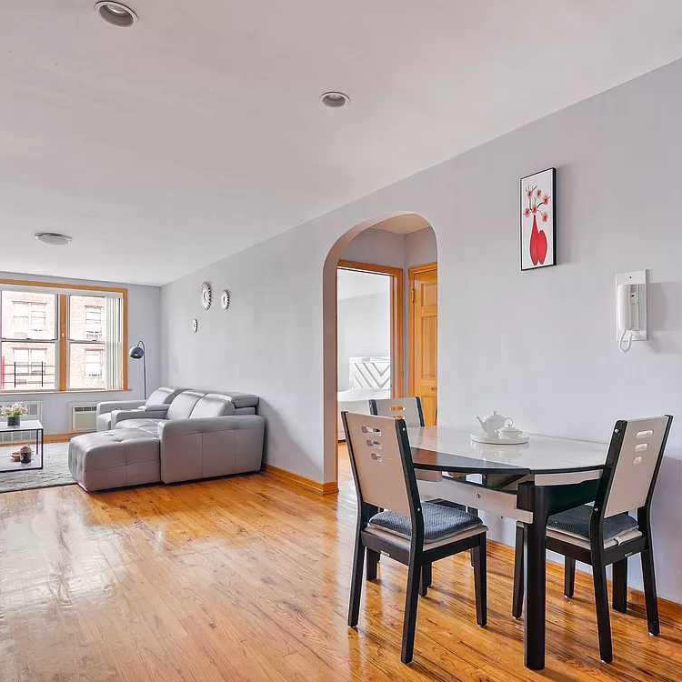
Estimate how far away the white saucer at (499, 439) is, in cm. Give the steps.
Opposite edges: (470, 439), (528, 439)
Real span ≈ 26.2 cm
Apparent span = 528 − 470 = 58 px
Focal length ≈ 560 px
Depth = focal length × real span / apparent span = 560 × 26.2 / 58 = 253.0 cm
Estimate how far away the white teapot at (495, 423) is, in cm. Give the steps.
Opposite edges: (482, 429), (511, 419)
Real span ≈ 14.4 cm
Apparent span = √((511 − 482)² + (429 − 419)²) = 31 px
Depth = focal length × real span / apparent span = 560 × 14.4 / 31 = 260.1 cm
